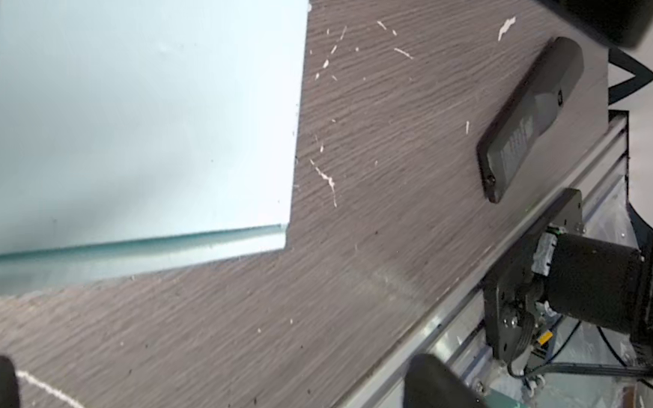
Distance between pixel (120, 169) and pixel (439, 394) please
Use inches. Round it. Reply in plain English.
Answer:
Somewhere around 3 inches.
Pixel (100, 117) vs pixel (58, 349): is the first one nearer the camera? (yes/no)
Answer:
Yes.
how about pixel (176, 40), is it farther than 3 inches from the camera
(yes/no)
Answer:
Yes.
Pixel (614, 182) from pixel (176, 40), distance? Use inches. Round it. Reply in plain English.
Answer:
Somewhere around 27 inches.
I want the one farther from the camera, pixel (120, 169) or pixel (475, 214). Reply in plain English.
Answer:
Probably pixel (475, 214).
